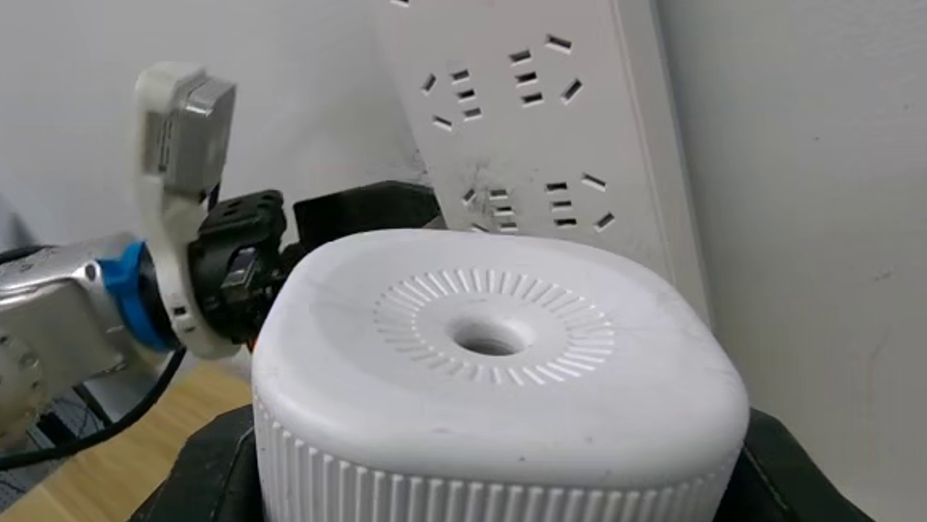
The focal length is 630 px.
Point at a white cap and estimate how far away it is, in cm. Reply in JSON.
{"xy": [502, 421], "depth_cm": 6.0}
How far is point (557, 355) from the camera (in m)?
0.074
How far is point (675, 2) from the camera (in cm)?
18.2
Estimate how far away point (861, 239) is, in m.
0.191
